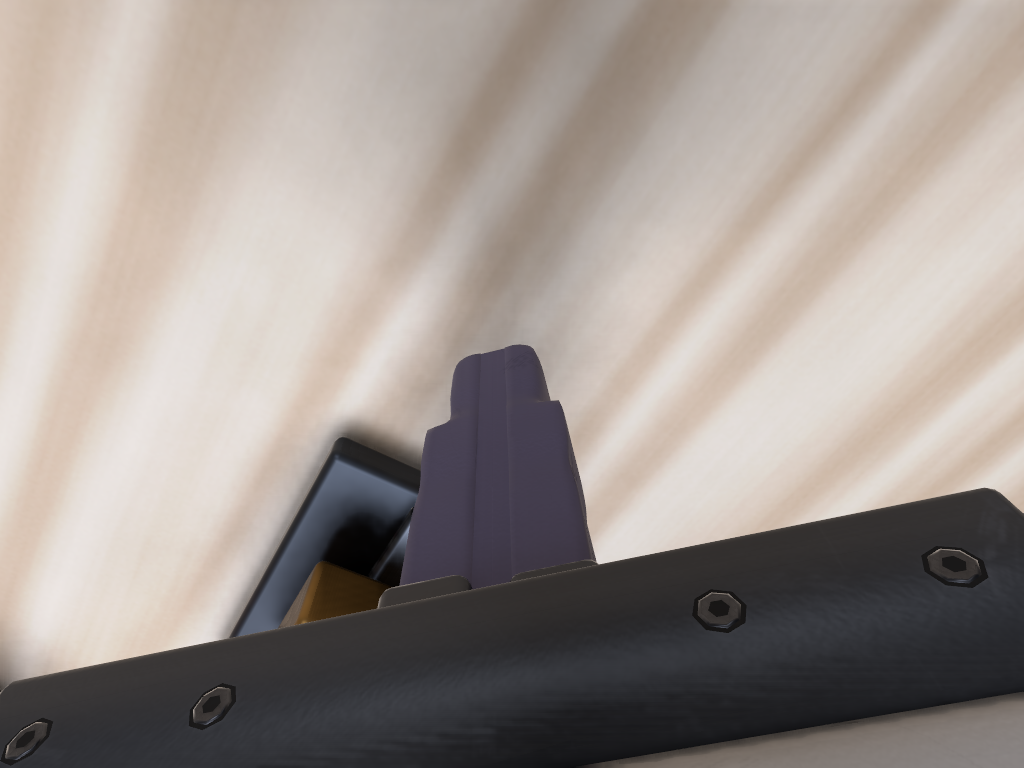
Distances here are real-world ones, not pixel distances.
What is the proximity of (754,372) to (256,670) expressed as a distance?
0.165 m

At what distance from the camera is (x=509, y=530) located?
92 mm

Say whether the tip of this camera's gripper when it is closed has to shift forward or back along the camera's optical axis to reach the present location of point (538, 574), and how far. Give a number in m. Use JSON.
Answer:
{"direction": "back", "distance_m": 0.072}

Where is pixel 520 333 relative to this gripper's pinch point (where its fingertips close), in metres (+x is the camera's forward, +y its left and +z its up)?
(0.029, -0.005, 0.015)

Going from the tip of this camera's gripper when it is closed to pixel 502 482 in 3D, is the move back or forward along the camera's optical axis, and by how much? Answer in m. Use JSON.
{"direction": "back", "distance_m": 0.050}

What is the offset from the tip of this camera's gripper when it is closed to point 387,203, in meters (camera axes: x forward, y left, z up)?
(0.010, 0.031, 0.048)

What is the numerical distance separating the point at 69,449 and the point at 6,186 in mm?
82

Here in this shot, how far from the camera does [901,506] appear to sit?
0.062m

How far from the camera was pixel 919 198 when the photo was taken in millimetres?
165

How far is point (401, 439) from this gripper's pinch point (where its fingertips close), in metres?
0.059

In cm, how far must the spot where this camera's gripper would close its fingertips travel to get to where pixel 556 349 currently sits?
3.7

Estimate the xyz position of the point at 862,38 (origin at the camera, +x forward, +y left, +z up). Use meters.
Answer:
(0.147, -0.083, 0.082)

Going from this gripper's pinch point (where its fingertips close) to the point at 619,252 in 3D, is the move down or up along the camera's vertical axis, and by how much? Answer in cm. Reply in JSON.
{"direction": "up", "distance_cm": 3.6}

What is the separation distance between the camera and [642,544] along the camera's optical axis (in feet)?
0.731

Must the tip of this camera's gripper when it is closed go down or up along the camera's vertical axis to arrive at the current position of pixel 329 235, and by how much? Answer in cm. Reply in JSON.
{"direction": "up", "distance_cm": 4.0}

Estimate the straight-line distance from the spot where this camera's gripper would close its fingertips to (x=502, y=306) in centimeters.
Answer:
3.3

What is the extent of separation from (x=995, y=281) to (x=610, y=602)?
18.2 cm

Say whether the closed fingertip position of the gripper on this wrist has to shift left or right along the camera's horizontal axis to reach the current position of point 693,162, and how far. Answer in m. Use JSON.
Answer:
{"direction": "right", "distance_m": 0.049}

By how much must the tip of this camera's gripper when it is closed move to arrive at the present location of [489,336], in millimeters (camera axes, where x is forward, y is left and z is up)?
(29, 4, 14)

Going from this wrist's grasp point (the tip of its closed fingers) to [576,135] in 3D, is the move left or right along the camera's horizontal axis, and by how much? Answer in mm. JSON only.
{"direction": "right", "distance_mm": 18}
